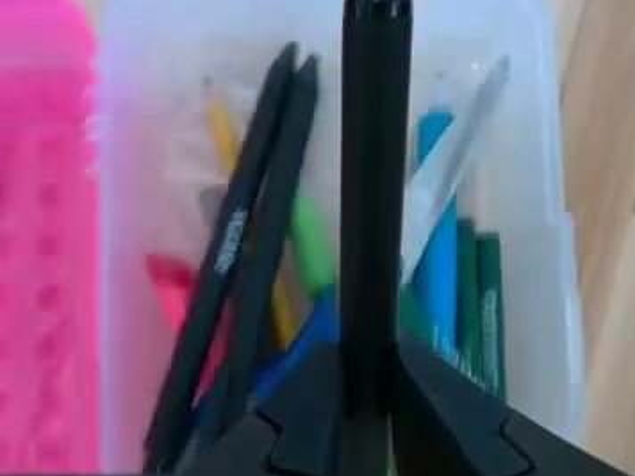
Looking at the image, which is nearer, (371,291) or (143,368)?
(371,291)

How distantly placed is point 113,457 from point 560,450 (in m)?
0.12

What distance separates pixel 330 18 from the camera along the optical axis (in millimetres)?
187

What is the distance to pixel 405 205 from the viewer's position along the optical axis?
0.591 feet

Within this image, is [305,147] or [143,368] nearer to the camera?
[143,368]

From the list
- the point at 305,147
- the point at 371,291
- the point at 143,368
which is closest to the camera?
the point at 371,291

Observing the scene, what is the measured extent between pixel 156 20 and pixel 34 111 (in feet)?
0.18

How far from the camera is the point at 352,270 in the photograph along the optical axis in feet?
0.29

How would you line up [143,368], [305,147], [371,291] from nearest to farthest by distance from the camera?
[371,291] < [143,368] < [305,147]

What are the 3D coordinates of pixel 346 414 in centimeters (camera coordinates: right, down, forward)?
(0.5, 2.9, 9.4)

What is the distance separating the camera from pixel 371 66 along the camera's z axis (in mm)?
80

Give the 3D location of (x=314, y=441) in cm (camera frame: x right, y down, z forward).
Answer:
(0.0, 2.3, 6.5)

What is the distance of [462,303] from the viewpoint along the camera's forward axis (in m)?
0.18

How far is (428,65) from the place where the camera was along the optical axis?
195 mm

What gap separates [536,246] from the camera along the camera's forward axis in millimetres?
174

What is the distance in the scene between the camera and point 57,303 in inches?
7.39

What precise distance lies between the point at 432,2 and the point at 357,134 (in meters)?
0.12

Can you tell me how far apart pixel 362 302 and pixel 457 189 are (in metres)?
0.11

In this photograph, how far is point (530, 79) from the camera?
179mm

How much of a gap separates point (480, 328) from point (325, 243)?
0.06 meters

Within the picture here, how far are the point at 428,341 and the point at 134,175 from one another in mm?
103

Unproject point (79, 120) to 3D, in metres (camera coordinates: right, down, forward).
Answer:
(-0.080, -0.039, 0.196)

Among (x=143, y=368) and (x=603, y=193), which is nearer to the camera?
(x=143, y=368)
